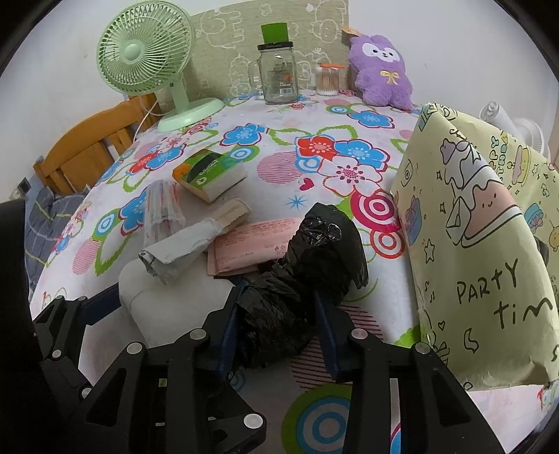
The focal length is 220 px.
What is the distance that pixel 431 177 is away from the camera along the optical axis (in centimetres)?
9.5

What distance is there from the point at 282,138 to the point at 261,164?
0.229 feet

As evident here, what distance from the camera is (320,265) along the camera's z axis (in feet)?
0.375

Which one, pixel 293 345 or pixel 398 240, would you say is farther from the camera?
pixel 398 240

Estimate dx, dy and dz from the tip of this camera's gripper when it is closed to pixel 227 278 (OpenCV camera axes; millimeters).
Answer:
(-36, -10, 16)

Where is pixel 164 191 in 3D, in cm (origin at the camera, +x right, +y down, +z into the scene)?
(-12.3, -5.1, 20.6)

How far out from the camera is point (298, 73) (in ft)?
1.414

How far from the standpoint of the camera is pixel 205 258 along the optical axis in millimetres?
151

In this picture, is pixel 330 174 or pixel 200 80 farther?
pixel 200 80

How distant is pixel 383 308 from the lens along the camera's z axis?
0.403ft

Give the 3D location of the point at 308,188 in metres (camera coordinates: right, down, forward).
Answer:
(0.029, -0.049, 0.201)

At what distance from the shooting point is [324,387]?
0.324 ft

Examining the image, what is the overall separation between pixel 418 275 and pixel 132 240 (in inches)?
10.04

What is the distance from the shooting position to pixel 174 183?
0.788 feet

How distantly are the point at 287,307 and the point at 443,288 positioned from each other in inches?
3.25

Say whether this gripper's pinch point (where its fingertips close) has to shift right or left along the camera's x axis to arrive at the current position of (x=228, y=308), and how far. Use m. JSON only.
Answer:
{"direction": "left", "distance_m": 0.024}

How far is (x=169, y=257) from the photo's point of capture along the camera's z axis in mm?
123

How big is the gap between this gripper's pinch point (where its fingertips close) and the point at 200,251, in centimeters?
6.1

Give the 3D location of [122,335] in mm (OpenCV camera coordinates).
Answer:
(-125, 77, 127)

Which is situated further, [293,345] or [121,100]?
[121,100]

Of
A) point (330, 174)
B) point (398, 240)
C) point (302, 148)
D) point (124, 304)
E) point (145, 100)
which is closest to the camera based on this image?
point (124, 304)

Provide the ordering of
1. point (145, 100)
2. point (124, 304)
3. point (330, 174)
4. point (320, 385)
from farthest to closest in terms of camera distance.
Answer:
point (145, 100) → point (330, 174) → point (124, 304) → point (320, 385)

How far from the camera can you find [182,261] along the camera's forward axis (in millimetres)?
131

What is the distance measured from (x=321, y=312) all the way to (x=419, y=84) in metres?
0.675

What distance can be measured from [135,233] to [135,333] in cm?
11.3

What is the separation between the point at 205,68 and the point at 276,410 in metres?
0.671

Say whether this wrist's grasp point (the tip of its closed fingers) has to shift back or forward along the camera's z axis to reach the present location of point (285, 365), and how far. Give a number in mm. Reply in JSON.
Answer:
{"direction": "back", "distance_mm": 19}
